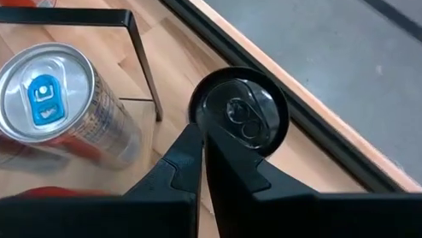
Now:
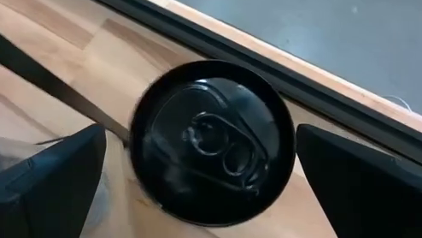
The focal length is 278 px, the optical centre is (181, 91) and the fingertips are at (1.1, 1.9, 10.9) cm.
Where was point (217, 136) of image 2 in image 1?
[243, 113]
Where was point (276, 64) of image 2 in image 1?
[292, 93]
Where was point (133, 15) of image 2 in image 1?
[188, 21]
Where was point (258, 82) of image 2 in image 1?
[276, 90]
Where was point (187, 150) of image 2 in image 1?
[223, 116]
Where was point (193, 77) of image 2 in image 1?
[236, 76]
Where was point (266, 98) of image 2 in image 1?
[278, 101]
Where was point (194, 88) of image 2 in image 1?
[236, 82]
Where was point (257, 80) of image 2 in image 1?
[276, 89]
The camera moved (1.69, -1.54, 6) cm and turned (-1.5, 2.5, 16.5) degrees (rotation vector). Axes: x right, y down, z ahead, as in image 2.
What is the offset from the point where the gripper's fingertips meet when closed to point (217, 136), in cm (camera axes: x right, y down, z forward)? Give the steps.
In image 1: (243, 113)
Lens distortion: small
Corrected for the turn = (243, 113) rotated by (1.5, -2.5, -16.5) degrees = (233, 89)
Parallax in y = 89 − 136 = -47 px
Pixels from centre = 89 − 91 = -2 px
Depth = (focal length × move down − pixels from centre × move ahead) ÷ parallax = (278 × (-1.54) − (-2) × 6) ÷ (-47) = (-428.12 − (-12)) ÷ (-47) = -416.12 ÷ (-47) = 8.9 cm
Right of the camera = (x − centre x) × depth ÷ focal length = (217 − 181) × 8.9 ÷ 278 = 1.2 cm
Down from the camera = (y − centre y) × depth ÷ focal length = (136 − 91) × 8.9 ÷ 278 = 1.4 cm
From the fingertips = (right, down, depth) − fingertips = (1.2, 1.4, 8.9) − (1.1, 1.9, 10.9) = (0.1, -0.5, -2.0) cm
Would the fingertips close on that exact spot? maybe
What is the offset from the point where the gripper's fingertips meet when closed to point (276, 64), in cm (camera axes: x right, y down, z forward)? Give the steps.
In image 1: (292, 93)
Lens distortion: small
Corrected for the turn = (292, 93) rotated by (1.5, -2.5, -16.5) degrees = (274, 56)
Parallax in y = 56 − 64 = -8 px, too small to triangulate
Depth by eye ≈ 23.9 cm
Right of the camera = (x − centre x) × depth ÷ focal length = (276 − 181) × 23.9 ÷ 278 = 8.2 cm
Down from the camera = (y − centre y) × depth ÷ focal length = (64 − 91) × 23.9 ÷ 278 = -2.3 cm
From the fingertips = (right, down, depth) − fingertips = (8.2, -2.3, 23.9) − (1.1, 1.9, 10.9) = (7.1, -4.2, 13.0) cm
Would the fingertips close on that exact spot? no
